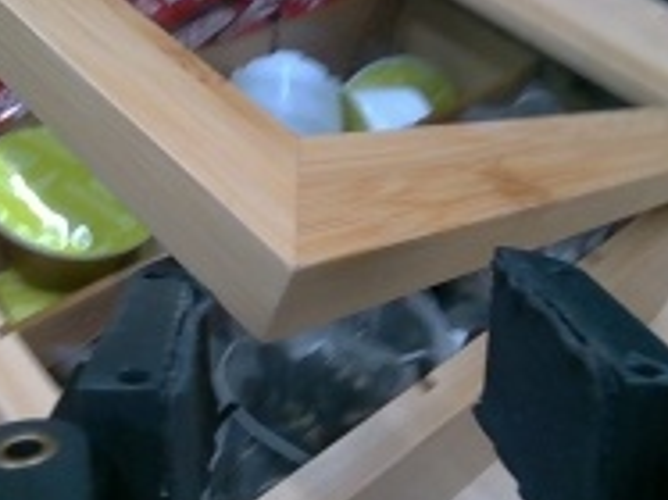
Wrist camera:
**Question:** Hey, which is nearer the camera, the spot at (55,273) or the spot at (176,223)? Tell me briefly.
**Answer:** Pretty sure it's the spot at (176,223).

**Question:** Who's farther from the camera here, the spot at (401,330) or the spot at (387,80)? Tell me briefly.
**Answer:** The spot at (387,80) is the more distant one.

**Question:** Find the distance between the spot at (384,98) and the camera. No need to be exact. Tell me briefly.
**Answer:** The camera is 0.28 metres from the spot at (384,98).

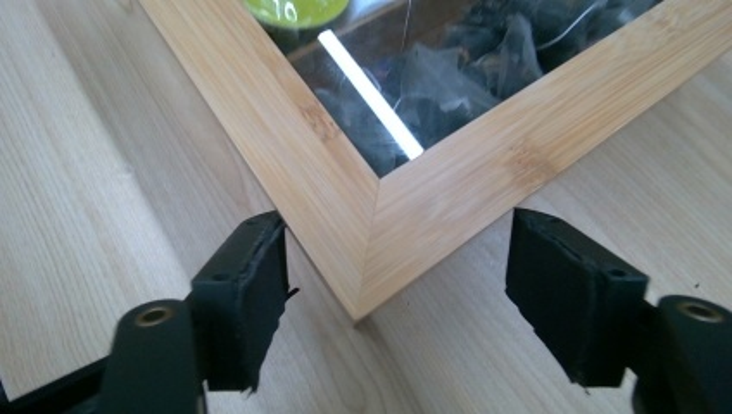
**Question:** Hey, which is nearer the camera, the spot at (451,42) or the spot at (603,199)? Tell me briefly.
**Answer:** Pretty sure it's the spot at (451,42).

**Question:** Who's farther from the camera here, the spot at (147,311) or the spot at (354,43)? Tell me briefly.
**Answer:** The spot at (354,43) is the more distant one.

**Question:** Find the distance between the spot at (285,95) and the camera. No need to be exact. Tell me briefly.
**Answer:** The camera is 0.10 metres from the spot at (285,95).

